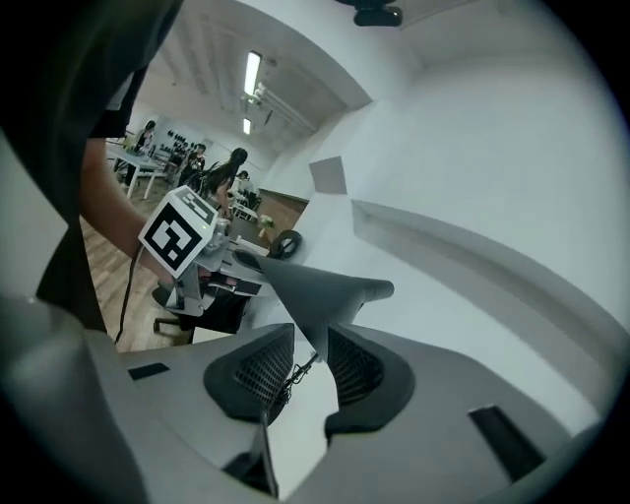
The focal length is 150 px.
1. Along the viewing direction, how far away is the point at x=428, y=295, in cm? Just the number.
44.9
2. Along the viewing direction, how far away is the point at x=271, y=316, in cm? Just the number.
84.0
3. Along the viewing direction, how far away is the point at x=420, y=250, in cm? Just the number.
53.8
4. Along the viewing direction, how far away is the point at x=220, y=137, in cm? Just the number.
423.7
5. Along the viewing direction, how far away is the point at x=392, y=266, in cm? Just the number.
61.3
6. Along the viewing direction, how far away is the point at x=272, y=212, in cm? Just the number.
262.2
